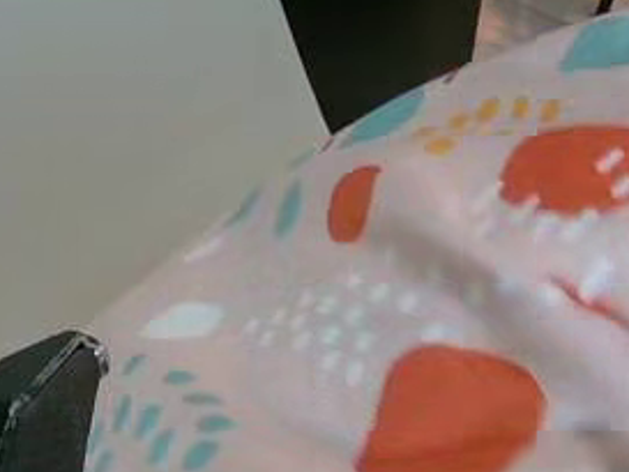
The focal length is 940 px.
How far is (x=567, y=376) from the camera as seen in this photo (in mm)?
148

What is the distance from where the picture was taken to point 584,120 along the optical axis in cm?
19.4

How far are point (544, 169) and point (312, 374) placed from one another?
0.062 metres

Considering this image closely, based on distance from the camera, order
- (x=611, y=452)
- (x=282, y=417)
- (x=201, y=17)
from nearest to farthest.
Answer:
(x=611, y=452)
(x=282, y=417)
(x=201, y=17)

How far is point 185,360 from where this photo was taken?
0.633 ft

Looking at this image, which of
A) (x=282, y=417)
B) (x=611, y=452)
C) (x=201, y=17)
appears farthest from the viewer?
(x=201, y=17)

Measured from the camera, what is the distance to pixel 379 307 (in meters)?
0.180

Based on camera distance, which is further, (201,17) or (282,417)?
(201,17)

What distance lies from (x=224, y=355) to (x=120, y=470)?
3.5cm

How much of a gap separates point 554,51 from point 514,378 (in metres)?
0.107

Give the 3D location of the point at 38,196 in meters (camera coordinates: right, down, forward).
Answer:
(-0.097, -0.014, 0.333)

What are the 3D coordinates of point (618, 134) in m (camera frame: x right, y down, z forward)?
(0.060, -0.020, 0.184)

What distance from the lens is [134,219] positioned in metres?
0.370

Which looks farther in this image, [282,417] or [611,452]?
[282,417]

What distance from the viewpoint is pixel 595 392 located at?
14.5 cm

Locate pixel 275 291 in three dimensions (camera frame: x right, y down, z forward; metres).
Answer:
(-0.009, 0.012, 0.207)

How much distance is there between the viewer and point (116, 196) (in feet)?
1.183

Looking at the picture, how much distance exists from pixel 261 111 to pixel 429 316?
24.8cm

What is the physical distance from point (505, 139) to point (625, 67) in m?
0.031

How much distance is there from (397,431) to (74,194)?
22.3 centimetres

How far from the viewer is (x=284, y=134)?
41.8 centimetres

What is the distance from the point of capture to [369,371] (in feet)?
0.546
